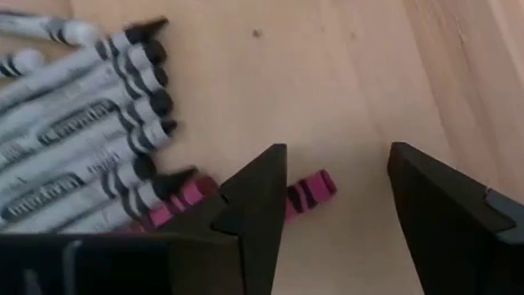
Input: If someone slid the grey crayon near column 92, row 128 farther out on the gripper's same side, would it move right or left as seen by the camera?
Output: left
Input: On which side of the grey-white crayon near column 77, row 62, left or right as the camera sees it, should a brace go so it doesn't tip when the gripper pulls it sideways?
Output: right
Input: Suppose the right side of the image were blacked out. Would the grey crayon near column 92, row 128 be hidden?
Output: no
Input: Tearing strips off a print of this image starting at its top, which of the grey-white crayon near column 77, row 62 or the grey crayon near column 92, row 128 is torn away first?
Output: the grey-white crayon
